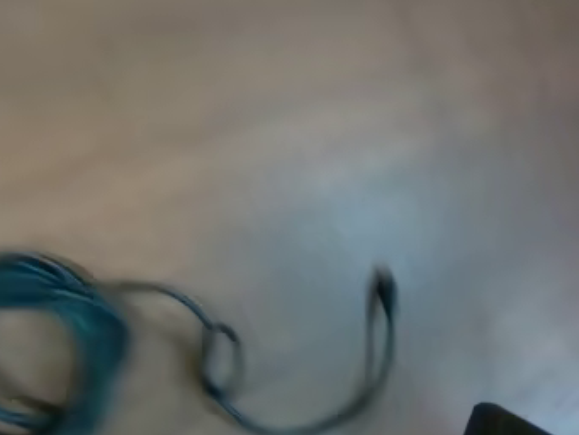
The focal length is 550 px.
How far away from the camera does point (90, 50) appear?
0.264m

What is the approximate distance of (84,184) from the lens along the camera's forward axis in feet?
0.817

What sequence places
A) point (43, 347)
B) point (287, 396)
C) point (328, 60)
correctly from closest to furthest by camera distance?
point (43, 347) → point (287, 396) → point (328, 60)

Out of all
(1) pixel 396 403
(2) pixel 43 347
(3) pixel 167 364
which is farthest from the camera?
(1) pixel 396 403

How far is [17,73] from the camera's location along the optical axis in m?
0.244

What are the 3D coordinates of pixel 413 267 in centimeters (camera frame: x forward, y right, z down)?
(33.2, 7.0, 2.9)

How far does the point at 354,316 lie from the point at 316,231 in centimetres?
5.0

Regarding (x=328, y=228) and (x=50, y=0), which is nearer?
(x=50, y=0)

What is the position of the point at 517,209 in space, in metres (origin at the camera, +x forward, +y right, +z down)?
(0.383, 0.145, -0.004)

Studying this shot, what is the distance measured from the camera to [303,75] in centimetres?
32.3

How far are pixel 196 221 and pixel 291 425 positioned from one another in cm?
11.2

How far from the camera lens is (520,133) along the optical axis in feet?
1.314

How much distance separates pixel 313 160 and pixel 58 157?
5.44 inches

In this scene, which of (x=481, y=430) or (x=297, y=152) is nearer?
(x=481, y=430)

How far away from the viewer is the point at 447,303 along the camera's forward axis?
0.339 meters

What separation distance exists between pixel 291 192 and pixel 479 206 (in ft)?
0.440

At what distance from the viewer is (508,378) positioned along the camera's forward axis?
13.76 inches

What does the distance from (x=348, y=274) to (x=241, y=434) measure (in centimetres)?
10.3

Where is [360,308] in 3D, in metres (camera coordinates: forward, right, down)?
(0.309, 0.038, 0.050)

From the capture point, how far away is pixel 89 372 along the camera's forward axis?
233 mm

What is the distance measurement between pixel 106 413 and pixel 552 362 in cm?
27.9

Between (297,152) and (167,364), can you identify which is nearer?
(167,364)

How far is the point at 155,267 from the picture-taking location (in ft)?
0.845
